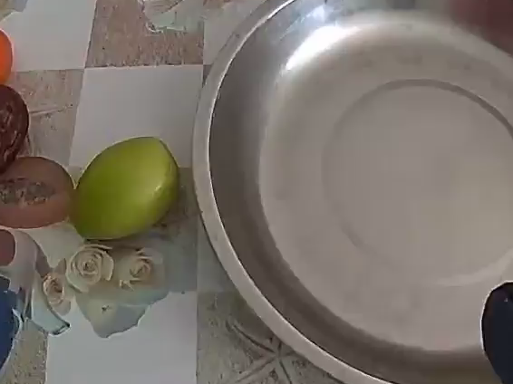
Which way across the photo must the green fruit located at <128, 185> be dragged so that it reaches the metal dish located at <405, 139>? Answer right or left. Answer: Right
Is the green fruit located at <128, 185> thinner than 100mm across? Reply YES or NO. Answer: YES
